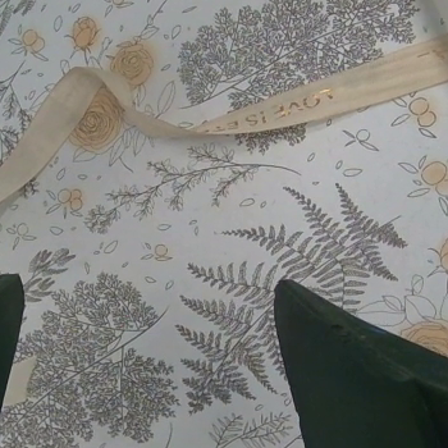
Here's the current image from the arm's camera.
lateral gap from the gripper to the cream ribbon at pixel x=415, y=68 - right by 14.2 centimeters
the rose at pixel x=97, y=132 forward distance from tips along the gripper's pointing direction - 16.6 centimeters
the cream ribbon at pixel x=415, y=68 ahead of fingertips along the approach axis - 15.5 centimeters
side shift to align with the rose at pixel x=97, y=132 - left by 3.3 centimeters
